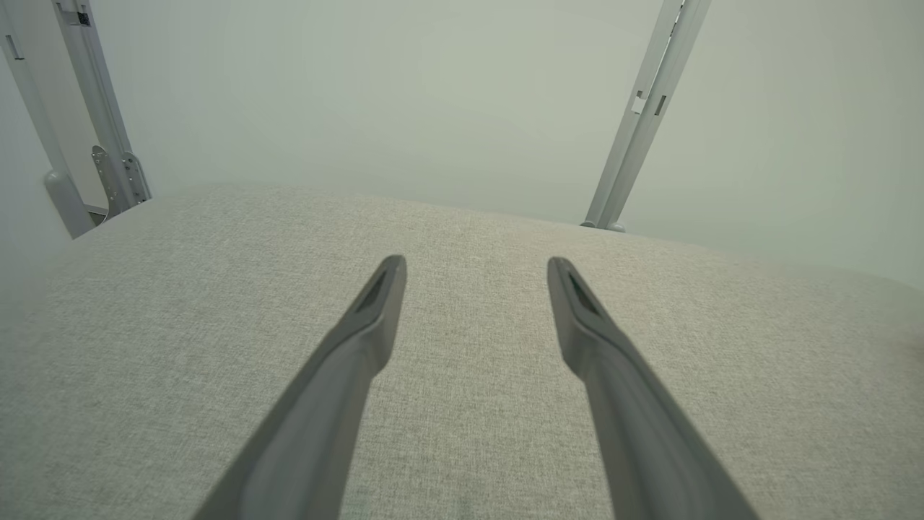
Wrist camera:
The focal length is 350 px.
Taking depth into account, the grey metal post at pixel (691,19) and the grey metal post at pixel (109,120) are 110.0 centimetres apart.
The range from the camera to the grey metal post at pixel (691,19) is 55.0 centimetres.
